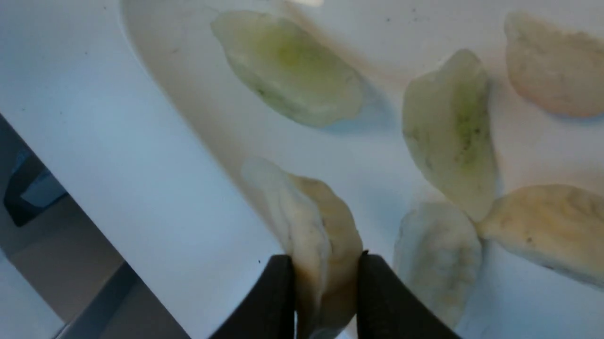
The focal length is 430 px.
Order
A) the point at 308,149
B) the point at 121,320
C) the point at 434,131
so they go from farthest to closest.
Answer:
the point at 121,320 → the point at 308,149 → the point at 434,131

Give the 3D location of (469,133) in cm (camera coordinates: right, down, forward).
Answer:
(5.3, -1.5, 14.3)

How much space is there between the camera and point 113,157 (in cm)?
20.5

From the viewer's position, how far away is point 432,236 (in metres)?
0.154

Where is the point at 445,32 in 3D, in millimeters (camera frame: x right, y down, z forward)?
(47, -51, 151)

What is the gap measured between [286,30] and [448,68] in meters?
0.059

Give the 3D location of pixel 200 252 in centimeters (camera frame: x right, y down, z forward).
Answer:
(-5.3, 3.6, 20.6)

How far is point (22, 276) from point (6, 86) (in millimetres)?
204

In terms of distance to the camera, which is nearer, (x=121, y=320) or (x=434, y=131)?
(x=434, y=131)

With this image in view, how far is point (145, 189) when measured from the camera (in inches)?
8.06

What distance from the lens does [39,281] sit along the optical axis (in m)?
0.353

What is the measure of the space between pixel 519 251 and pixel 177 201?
0.145 meters

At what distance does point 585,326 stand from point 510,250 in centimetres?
5.3

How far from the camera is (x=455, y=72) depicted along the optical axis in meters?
0.140

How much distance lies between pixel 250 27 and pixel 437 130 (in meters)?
0.076

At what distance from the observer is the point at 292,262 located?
111mm

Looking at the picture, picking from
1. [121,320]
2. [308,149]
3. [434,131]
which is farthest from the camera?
[121,320]

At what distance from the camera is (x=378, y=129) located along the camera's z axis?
0.167 m

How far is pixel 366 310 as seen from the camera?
0.100m

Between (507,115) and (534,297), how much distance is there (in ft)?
0.243

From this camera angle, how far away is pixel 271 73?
6.00 inches

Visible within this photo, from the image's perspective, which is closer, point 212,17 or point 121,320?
point 212,17
